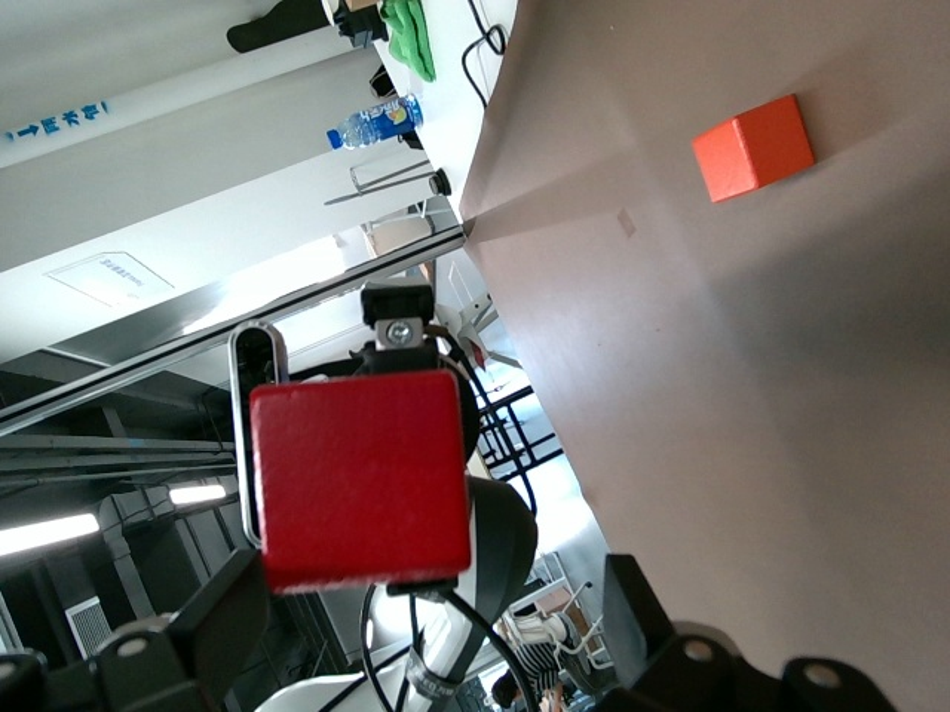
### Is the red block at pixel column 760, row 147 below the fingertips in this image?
no

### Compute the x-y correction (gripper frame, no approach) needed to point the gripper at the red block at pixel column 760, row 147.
right by 19.4 cm and up by 17.0 cm

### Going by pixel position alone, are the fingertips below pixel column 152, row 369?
yes

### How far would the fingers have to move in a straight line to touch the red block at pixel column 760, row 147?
about 34.0 cm

